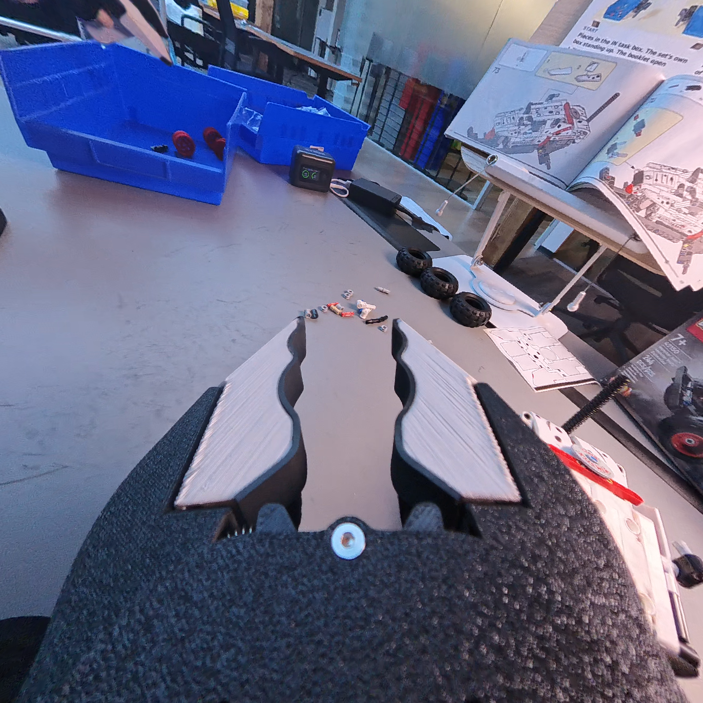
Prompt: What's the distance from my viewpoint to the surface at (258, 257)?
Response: Roughly 0.362 m.

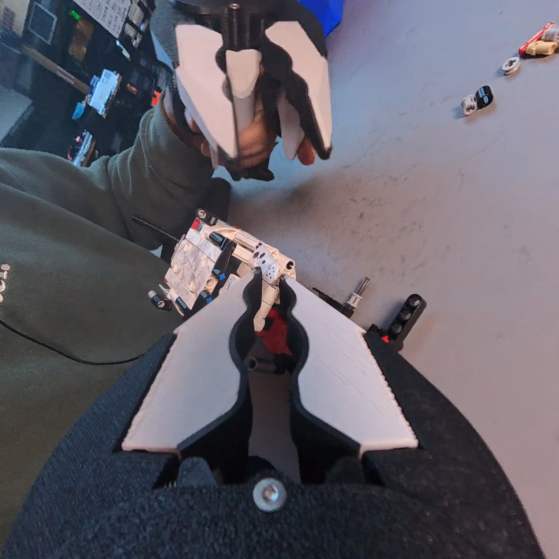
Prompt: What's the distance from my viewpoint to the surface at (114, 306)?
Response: Roughly 0.302 m.

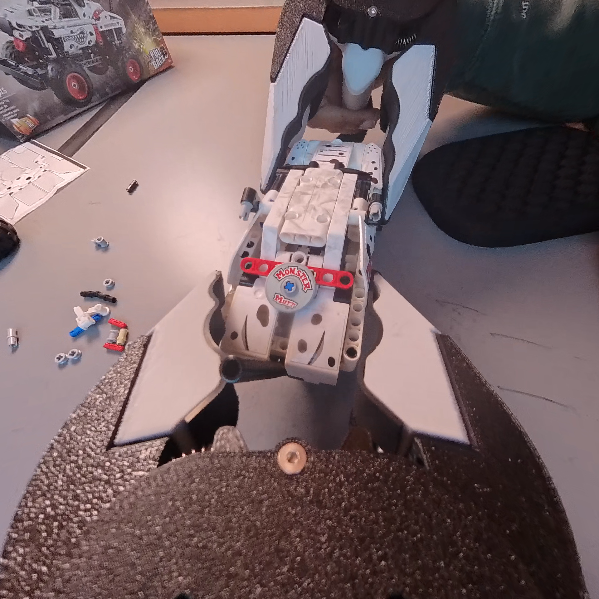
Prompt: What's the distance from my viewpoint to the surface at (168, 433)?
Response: Roughly 0.060 m.

